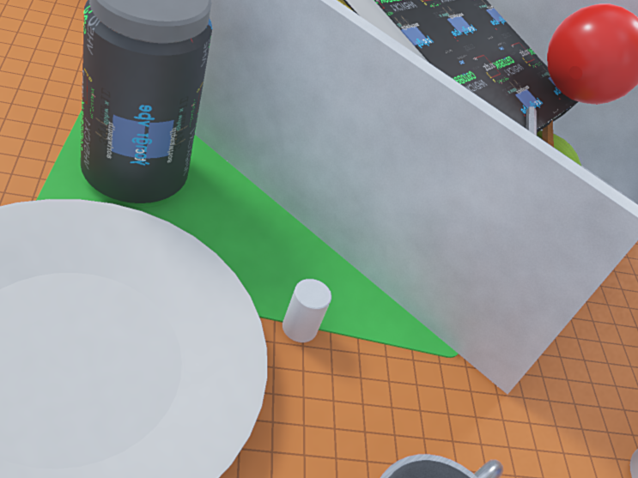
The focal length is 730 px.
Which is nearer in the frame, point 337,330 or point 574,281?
point 574,281

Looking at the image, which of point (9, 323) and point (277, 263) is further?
point (277, 263)

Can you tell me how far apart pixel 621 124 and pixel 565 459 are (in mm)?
331

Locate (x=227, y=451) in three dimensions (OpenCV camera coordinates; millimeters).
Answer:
(-50, 116, 395)

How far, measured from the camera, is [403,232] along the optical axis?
0.494 metres

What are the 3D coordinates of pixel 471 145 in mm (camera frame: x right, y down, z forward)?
(90, -55, 427)

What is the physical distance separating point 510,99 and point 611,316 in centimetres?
19.5

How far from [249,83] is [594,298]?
0.323 meters

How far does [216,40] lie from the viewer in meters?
0.530

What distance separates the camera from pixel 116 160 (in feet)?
1.613

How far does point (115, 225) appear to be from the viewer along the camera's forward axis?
488 mm

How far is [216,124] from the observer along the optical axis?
572mm

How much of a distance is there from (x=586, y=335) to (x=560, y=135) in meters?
0.231

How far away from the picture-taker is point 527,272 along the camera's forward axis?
0.441m

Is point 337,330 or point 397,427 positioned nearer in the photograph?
point 397,427

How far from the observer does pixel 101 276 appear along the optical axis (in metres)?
0.472

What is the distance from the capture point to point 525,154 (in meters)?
0.407
